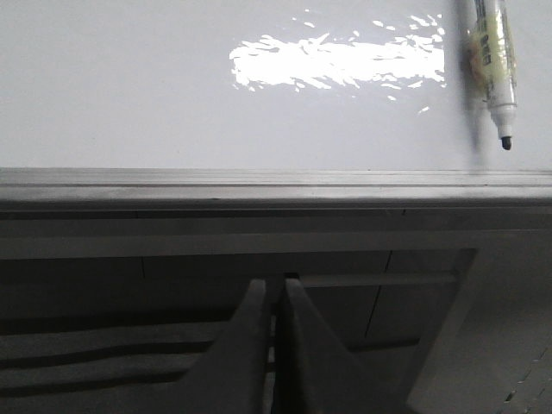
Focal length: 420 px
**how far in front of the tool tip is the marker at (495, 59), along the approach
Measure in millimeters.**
About 165mm, forward only.

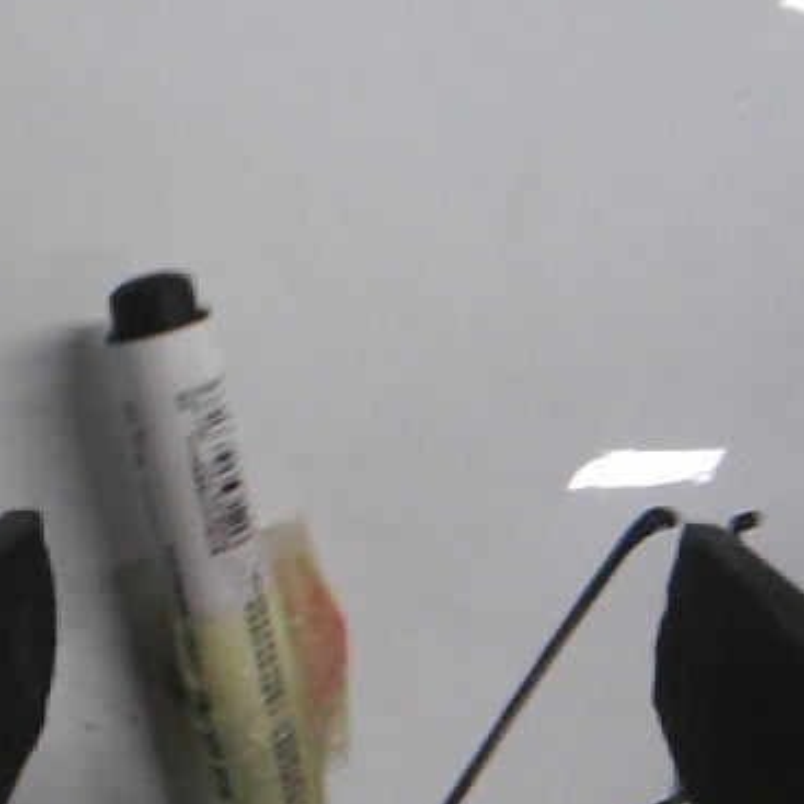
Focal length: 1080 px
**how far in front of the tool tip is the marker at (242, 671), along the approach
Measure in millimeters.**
About 39mm, forward only.

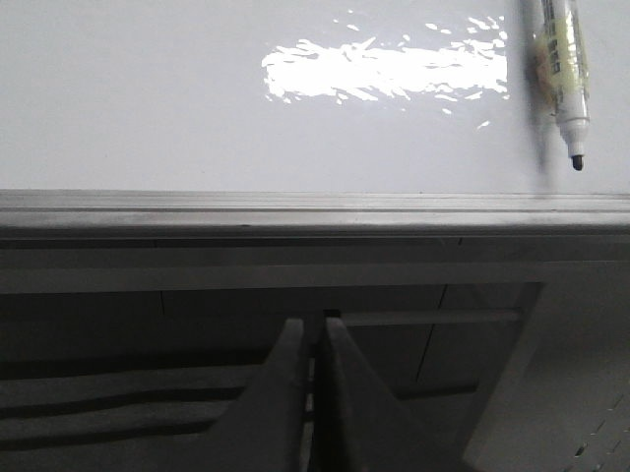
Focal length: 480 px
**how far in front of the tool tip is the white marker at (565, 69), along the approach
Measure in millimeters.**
About 165mm, forward only.

